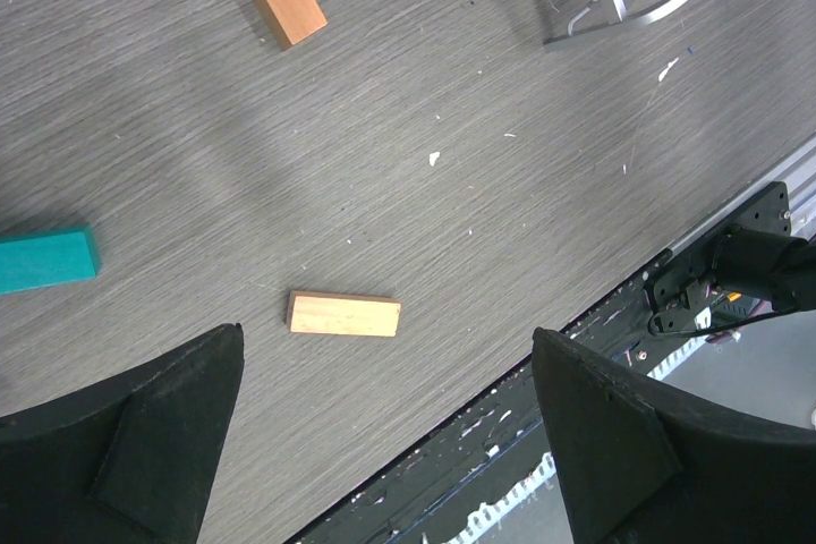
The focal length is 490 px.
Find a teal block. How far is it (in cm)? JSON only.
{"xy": [28, 261], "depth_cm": 23.7}
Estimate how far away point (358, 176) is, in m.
0.32
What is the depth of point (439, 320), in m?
0.37
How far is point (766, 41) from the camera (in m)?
0.45
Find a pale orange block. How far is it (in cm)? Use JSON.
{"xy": [322, 312], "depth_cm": 31.8}
